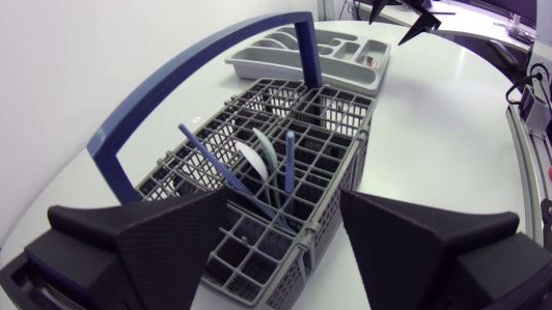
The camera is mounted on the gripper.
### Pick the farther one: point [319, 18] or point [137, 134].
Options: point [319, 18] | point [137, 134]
point [319, 18]

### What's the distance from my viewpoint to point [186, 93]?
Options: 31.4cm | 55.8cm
55.8cm

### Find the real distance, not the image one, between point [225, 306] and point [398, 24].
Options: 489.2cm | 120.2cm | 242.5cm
120.2cm

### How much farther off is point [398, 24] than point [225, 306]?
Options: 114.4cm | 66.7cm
66.7cm

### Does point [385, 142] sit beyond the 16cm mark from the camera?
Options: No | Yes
Yes

